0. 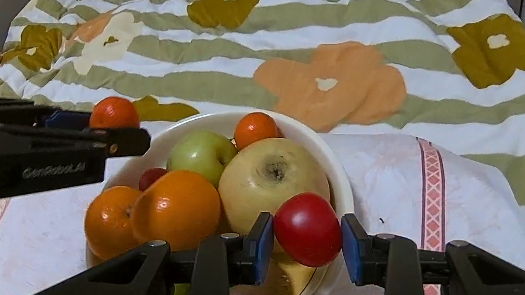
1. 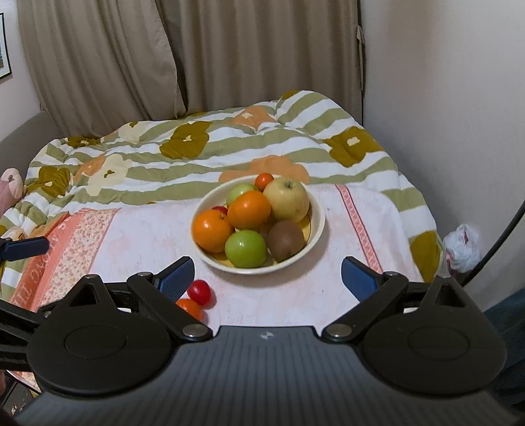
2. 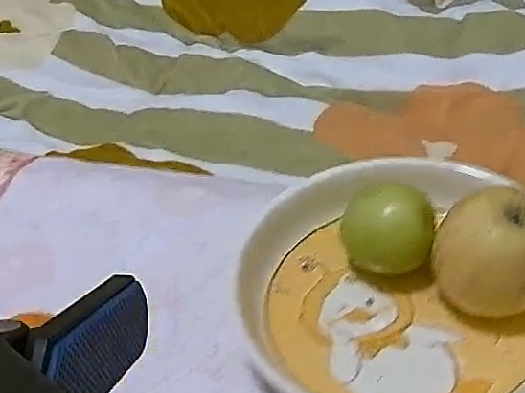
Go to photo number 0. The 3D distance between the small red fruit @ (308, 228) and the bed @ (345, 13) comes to 64.4 cm.
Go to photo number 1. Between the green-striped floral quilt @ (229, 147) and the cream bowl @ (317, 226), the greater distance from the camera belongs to the green-striped floral quilt.
